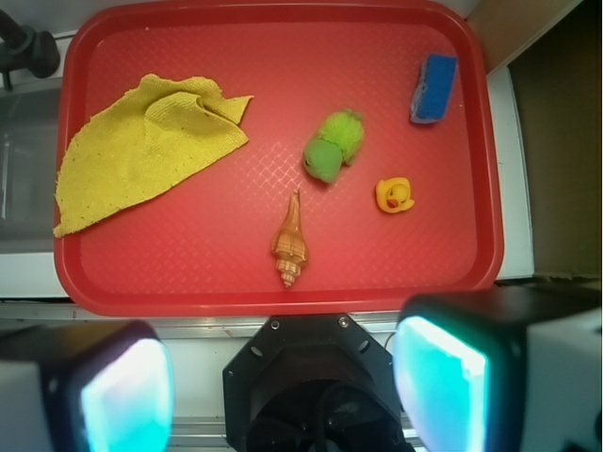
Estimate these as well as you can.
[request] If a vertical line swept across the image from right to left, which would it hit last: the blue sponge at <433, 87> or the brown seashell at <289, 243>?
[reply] the brown seashell
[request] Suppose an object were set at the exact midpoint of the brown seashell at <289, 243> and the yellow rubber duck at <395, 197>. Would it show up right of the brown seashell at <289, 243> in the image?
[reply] yes
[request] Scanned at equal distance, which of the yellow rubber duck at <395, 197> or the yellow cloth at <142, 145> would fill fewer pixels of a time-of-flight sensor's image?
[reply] the yellow rubber duck
